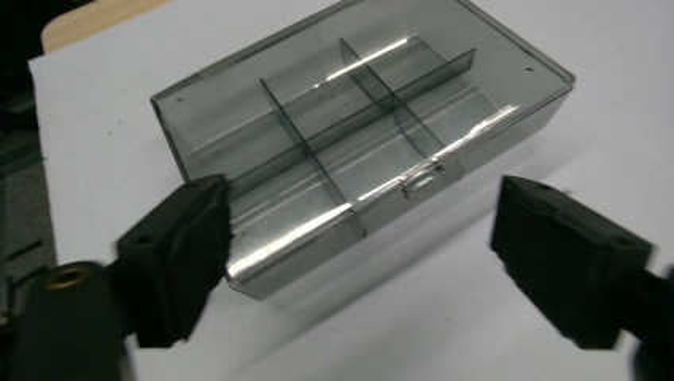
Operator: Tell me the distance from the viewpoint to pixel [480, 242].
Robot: 18.2cm
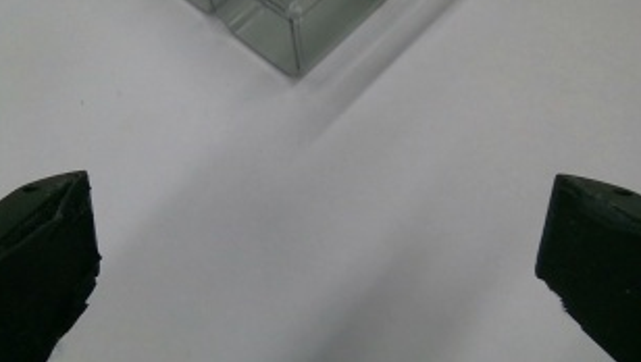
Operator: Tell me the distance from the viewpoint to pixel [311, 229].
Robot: 18.7cm
